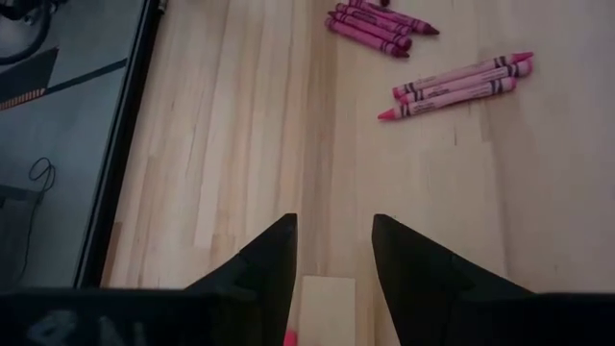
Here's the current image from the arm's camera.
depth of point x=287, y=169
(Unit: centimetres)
27.1 centimetres, roughly.
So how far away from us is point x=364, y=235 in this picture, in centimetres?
Approximately 22.4 centimetres.
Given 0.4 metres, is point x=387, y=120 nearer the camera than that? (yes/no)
yes
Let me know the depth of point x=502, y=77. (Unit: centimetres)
Somewhere near 20.5 centimetres.
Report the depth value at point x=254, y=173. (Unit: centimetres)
Depth: 28.6 centimetres.
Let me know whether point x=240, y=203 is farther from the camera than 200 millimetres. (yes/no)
yes
